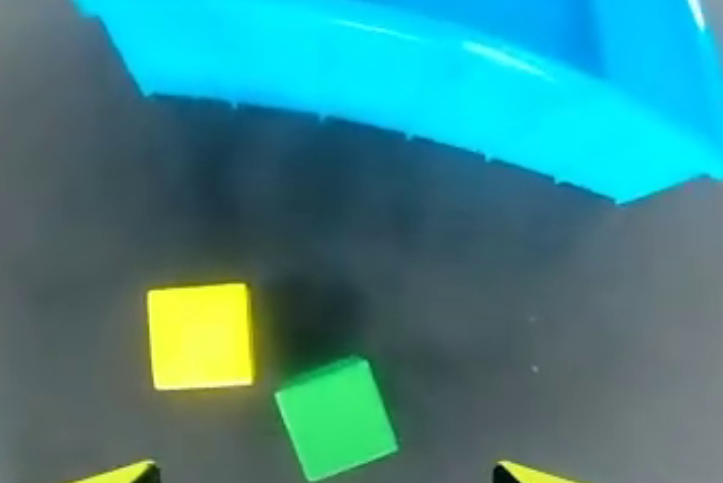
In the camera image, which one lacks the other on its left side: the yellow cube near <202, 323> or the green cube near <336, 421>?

the yellow cube

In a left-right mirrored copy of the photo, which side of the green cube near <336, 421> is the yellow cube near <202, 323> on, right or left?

right

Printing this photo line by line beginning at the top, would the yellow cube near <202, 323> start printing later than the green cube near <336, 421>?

no

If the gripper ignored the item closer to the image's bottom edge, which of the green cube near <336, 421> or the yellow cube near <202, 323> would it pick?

the yellow cube

